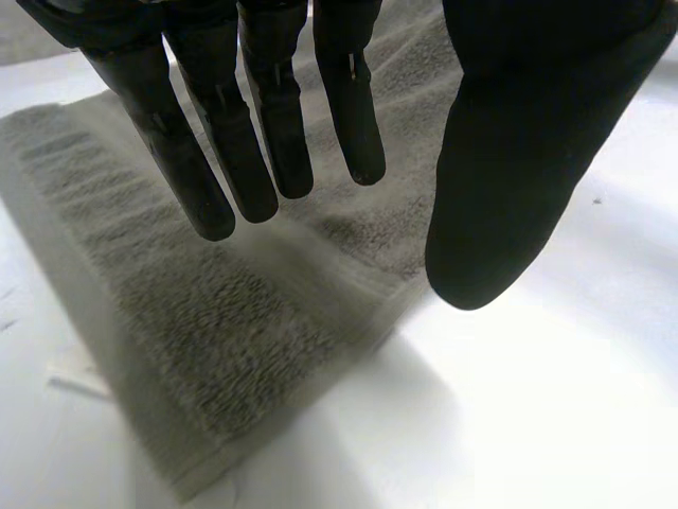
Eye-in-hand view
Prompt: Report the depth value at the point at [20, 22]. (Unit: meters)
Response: I'd estimate 0.564 m.

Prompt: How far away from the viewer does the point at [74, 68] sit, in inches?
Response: 21.6 in, roughly.

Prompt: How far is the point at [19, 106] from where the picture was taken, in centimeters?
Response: 45.6 cm from the camera.

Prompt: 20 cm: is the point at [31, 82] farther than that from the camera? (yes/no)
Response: yes

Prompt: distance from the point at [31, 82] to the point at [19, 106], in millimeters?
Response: Roughly 90 mm in a straight line.

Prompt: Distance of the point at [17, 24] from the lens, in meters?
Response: Close to 0.564 m.

